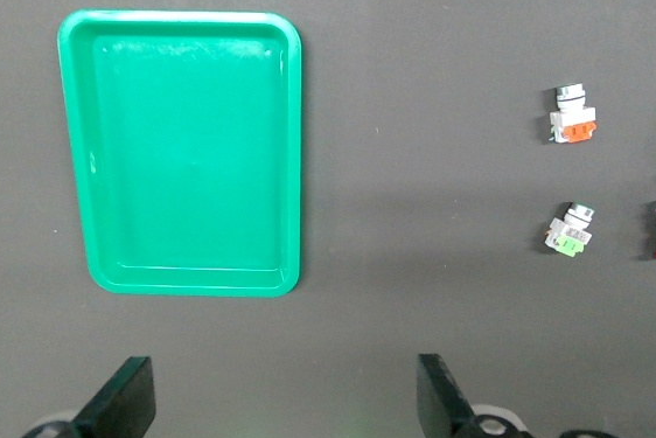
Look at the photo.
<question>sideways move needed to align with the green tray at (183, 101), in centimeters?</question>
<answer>Left 14.3 centimeters</answer>
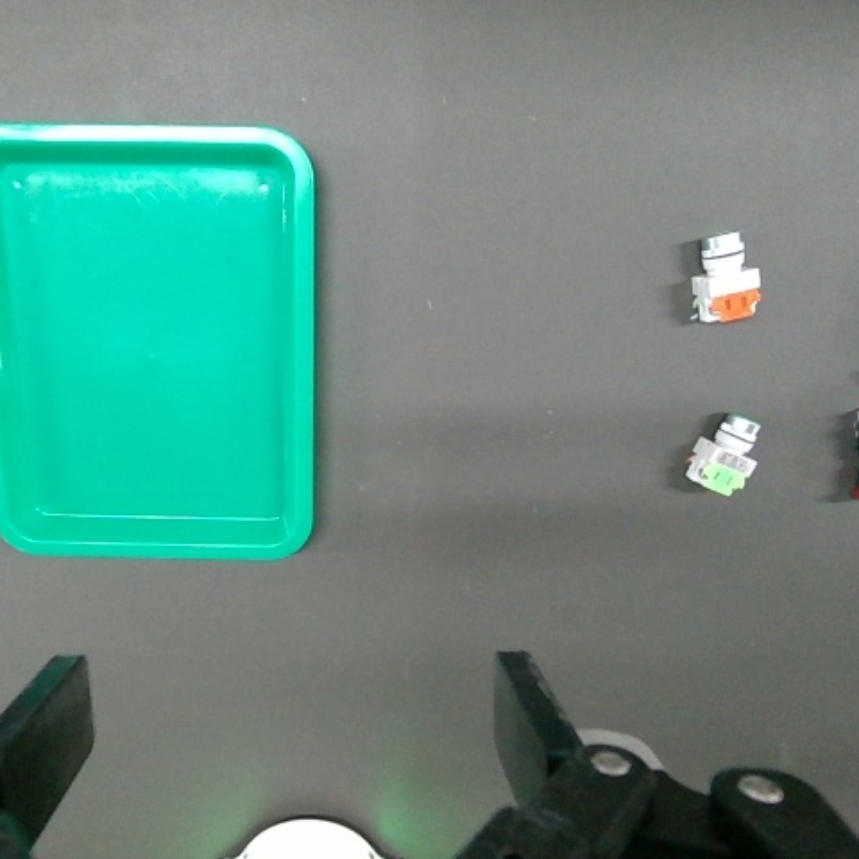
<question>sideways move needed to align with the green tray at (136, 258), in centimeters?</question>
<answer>Left 14.5 centimeters</answer>
